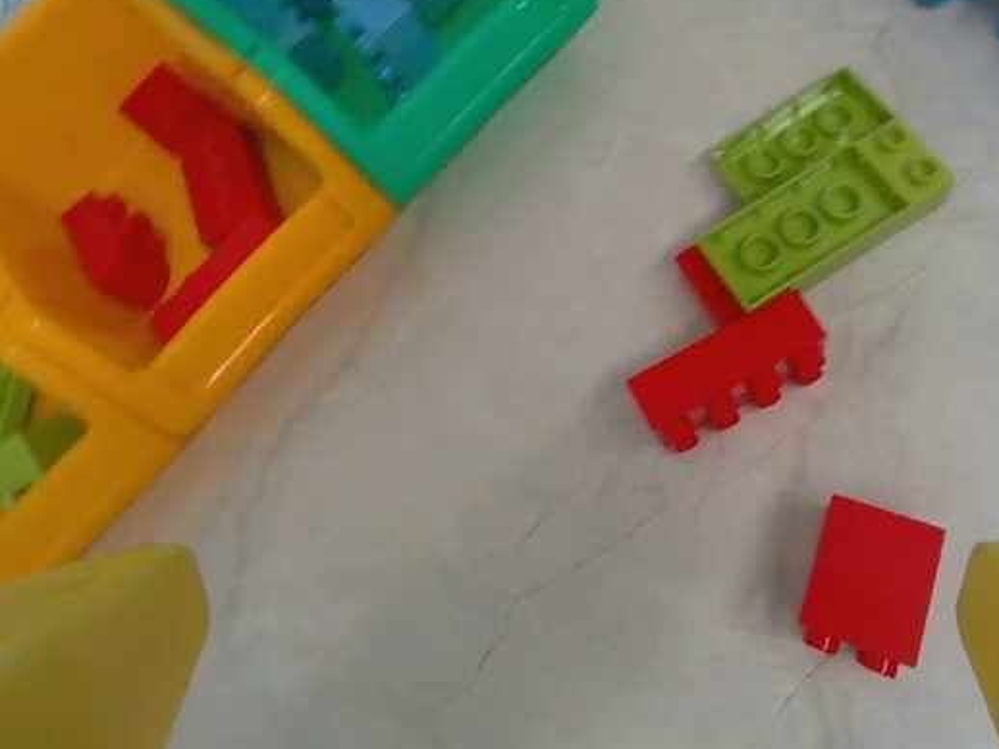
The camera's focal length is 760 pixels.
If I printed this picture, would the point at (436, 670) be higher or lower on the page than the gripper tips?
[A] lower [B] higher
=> [A] lower
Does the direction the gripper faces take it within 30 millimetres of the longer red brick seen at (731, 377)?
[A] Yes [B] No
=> [B] No
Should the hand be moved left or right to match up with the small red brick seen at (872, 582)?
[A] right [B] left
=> [A] right
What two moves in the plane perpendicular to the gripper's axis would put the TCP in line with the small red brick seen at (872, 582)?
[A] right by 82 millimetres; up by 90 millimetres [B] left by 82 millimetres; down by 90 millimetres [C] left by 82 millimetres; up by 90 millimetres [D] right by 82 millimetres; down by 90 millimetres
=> [D] right by 82 millimetres; down by 90 millimetres
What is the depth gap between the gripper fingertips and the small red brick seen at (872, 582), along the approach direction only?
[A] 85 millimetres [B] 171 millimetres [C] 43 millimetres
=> [A] 85 millimetres
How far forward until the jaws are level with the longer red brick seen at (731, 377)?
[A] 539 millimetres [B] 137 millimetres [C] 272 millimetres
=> [B] 137 millimetres
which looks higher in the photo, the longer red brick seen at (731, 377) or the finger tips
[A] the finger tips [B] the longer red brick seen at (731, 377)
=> [B] the longer red brick seen at (731, 377)
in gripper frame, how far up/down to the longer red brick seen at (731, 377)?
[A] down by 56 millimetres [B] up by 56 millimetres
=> [A] down by 56 millimetres
